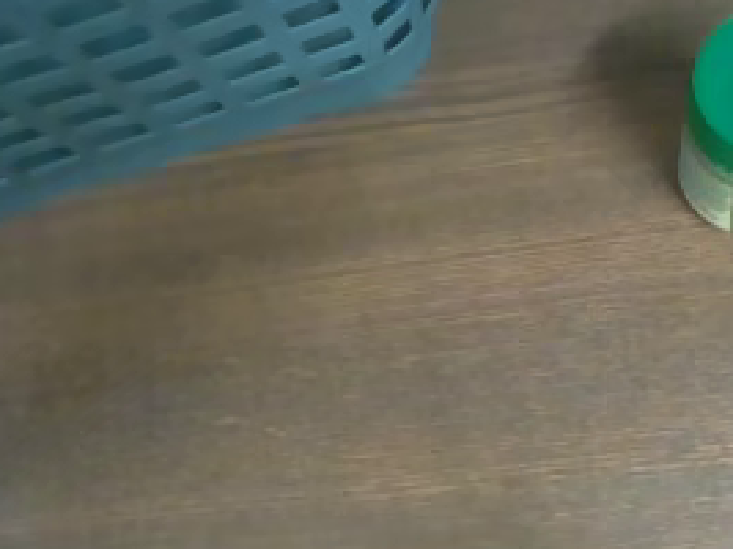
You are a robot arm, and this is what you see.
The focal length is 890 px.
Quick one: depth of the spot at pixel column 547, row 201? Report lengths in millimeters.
roughly 417 millimetres
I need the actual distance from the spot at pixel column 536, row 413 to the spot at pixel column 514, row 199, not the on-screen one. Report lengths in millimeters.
roughly 104 millimetres
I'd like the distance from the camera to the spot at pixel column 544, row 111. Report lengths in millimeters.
roughly 434 millimetres
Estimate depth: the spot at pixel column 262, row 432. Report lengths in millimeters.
roughly 419 millimetres
